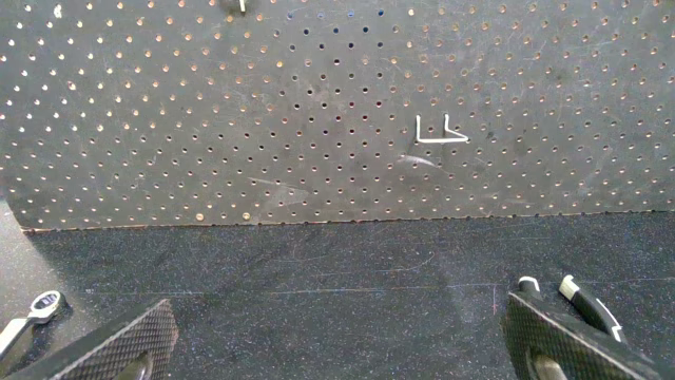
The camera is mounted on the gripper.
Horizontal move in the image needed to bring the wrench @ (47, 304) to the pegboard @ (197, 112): right.
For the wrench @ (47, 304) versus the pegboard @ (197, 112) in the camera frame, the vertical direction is down.
